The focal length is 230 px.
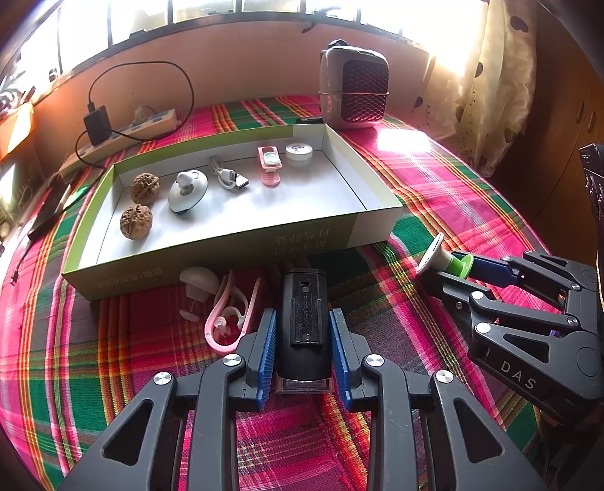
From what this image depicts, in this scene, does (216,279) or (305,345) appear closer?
(305,345)

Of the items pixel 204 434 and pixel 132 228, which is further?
pixel 132 228

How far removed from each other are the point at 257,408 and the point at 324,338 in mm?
48

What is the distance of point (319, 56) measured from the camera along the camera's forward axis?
0.382 meters

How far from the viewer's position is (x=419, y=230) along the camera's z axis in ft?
0.597

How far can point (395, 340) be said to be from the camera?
12.4 centimetres

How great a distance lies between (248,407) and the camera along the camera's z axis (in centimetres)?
6.4

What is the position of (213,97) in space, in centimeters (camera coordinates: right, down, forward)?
(-19.0, -34.2, 38.8)

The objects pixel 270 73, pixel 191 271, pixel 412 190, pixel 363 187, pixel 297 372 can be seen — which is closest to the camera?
pixel 297 372

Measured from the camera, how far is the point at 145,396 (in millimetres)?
52

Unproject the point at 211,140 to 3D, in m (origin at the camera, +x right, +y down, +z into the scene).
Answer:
(-0.092, -0.118, 0.202)

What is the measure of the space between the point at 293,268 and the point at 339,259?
4.4 centimetres

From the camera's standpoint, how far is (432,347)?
12.1 cm

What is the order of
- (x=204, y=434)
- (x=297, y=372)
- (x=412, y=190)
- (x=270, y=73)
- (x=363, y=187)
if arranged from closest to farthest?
(x=204, y=434), (x=297, y=372), (x=363, y=187), (x=412, y=190), (x=270, y=73)

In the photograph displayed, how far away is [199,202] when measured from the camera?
187 millimetres

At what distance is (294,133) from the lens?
0.739 feet

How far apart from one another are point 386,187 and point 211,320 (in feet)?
0.472

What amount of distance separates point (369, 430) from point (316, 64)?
0.611 m

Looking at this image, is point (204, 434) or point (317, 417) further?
point (317, 417)

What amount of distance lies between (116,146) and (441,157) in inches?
21.20

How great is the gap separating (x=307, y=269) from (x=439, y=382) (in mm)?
87

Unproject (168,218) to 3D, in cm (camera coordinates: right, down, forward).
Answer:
(-11.3, -3.3, 17.3)

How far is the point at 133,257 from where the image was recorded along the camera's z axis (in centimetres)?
10.6
